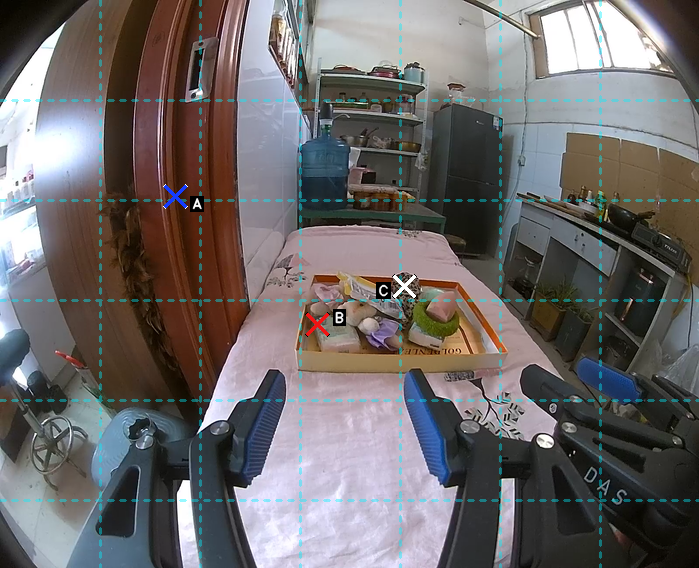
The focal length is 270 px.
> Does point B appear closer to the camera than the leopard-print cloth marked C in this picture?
yes
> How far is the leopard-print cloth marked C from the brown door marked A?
I'd say 38.8cm.
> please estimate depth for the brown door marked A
I'd estimate 29.3cm.
